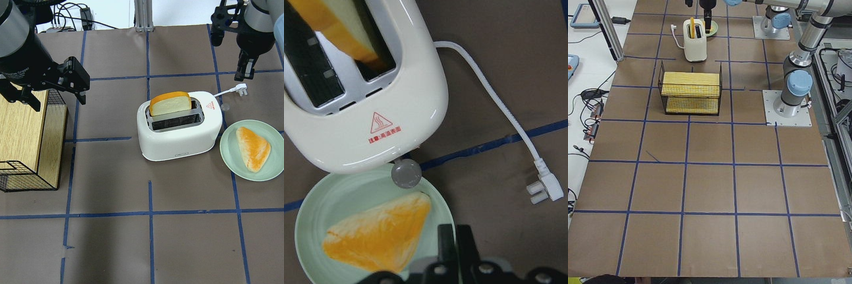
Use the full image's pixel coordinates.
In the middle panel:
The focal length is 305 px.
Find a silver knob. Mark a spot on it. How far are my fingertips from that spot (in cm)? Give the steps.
Where the fingertips would meet: at (454, 245), depth ≈ 16.0 cm
Silver knob: at (406, 172), depth ≈ 24.8 cm
Forward = object depth - fingertip depth = 24.8 - 16.0 = 8.8 cm
Right of the fingertips ≈ -3.2 cm
Down from the fingertips ≈ -2.6 cm
Distance = √(forward² + right² + down²) = √(8.8² + (-3.2)² + (-2.6)²) = 9.7 cm
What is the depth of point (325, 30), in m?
0.170
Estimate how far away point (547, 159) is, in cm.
38.8
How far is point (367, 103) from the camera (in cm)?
22.0
